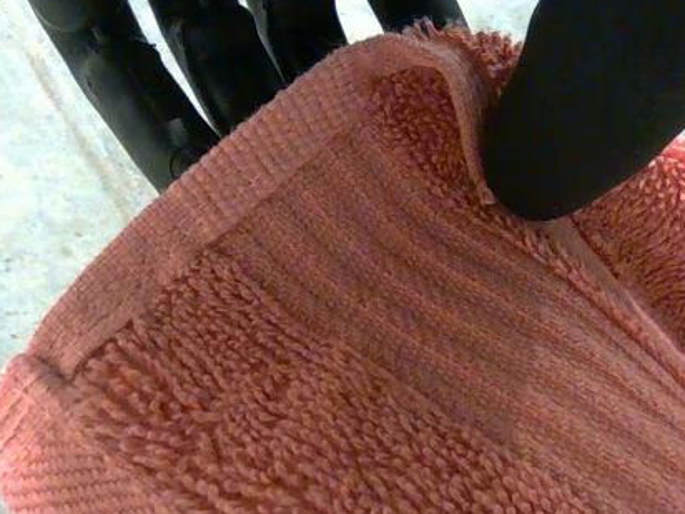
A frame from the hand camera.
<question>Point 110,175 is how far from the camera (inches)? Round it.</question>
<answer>Somewhere near 27 in.</answer>
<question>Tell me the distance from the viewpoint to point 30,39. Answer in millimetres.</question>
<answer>It's about 713 mm away.</answer>
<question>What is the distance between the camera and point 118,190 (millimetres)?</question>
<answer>It's roughly 694 mm from the lens.</answer>
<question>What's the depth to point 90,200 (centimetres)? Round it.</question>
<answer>Its depth is about 68 cm.</answer>
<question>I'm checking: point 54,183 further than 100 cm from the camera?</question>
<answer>nope</answer>
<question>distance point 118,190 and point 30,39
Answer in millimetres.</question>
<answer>About 198 mm, straight-line.</answer>
